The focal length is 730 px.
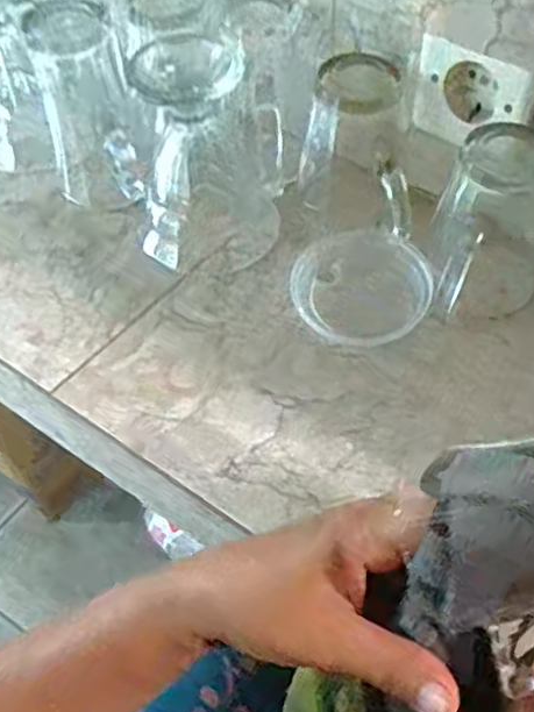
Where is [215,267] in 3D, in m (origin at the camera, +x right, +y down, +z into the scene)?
(-0.034, -0.060, 0.511)

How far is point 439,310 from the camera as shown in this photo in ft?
1.507

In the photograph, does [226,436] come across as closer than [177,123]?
Yes

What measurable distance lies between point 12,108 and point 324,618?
47.1 cm

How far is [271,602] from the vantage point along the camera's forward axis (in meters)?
0.287

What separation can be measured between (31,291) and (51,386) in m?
0.080

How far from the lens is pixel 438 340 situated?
1.496ft

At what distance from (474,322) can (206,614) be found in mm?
269

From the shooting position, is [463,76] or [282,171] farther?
[282,171]

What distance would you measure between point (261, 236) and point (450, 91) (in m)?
0.155

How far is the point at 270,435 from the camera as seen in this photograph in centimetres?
42.2

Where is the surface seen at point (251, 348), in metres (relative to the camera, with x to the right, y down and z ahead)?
(-0.009, -0.004, 0.467)

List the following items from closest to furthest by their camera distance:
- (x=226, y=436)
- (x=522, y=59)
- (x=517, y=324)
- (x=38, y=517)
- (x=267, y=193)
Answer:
(x=522, y=59) → (x=226, y=436) → (x=517, y=324) → (x=267, y=193) → (x=38, y=517)

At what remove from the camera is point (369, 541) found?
11.07 inches

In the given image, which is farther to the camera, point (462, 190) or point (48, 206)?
point (48, 206)

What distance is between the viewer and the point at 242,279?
50.4cm

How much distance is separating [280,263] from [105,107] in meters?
0.165

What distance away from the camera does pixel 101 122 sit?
1.758ft

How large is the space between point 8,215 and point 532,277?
372mm

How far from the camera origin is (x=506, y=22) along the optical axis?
11.38 inches

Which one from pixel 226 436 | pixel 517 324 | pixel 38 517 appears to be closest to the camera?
pixel 226 436

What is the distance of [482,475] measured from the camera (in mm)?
259

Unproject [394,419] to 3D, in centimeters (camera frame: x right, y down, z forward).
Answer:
(7.6, 3.7, 42.4)
